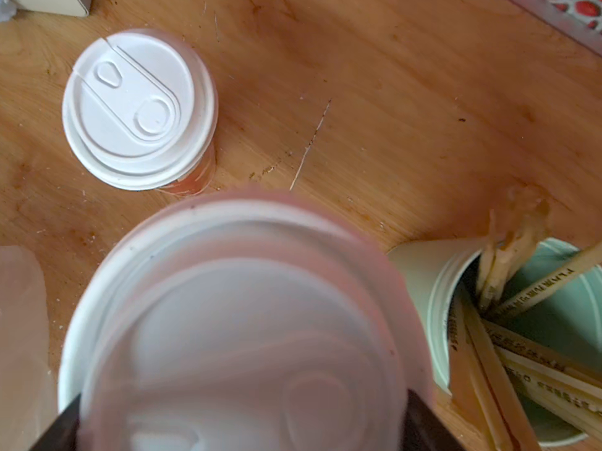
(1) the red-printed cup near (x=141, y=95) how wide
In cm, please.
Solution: 8.6 cm
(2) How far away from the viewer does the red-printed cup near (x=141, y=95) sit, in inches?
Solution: 9.2 in
